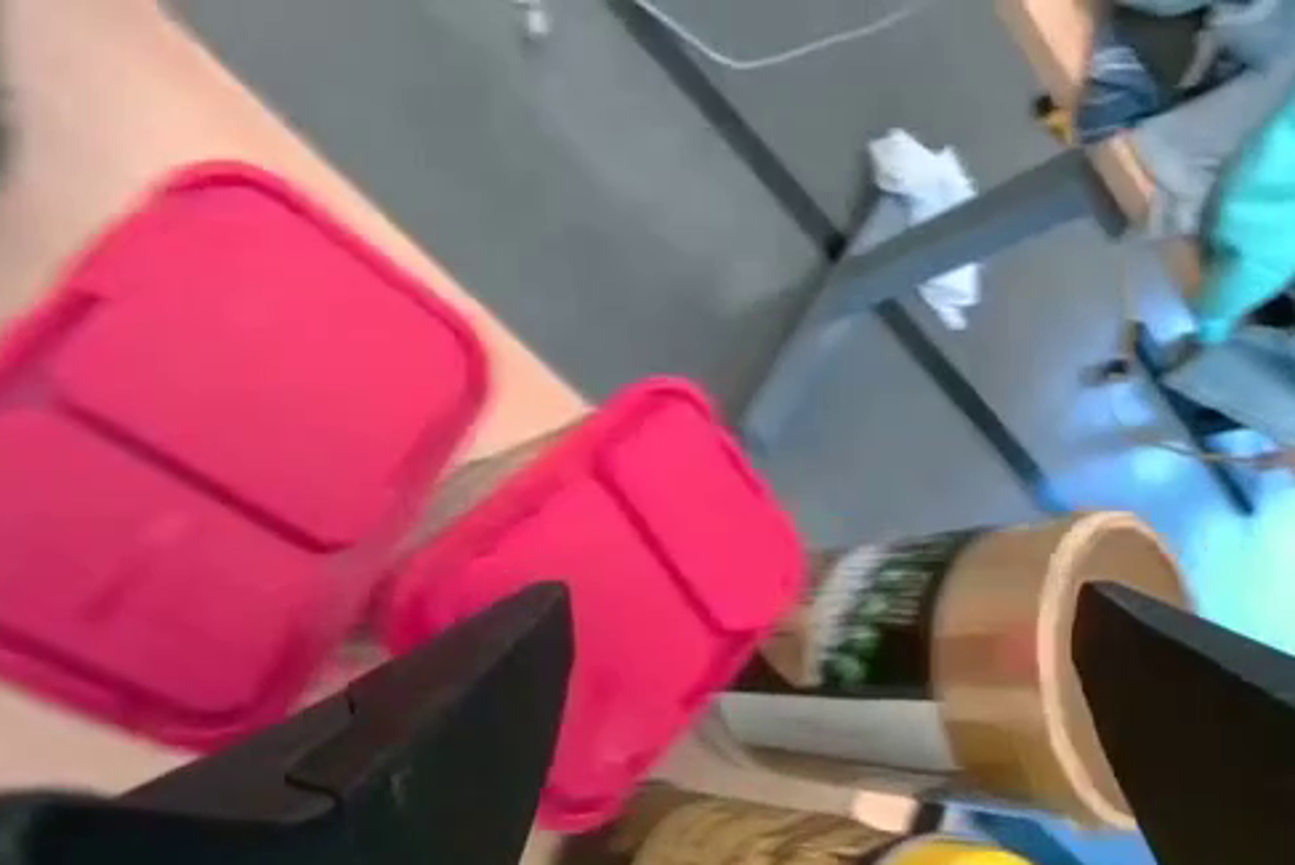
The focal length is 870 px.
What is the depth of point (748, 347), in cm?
150.7
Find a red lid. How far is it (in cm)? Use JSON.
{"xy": [171, 469], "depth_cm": 9.8}
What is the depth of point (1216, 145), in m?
0.787
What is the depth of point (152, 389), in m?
0.098
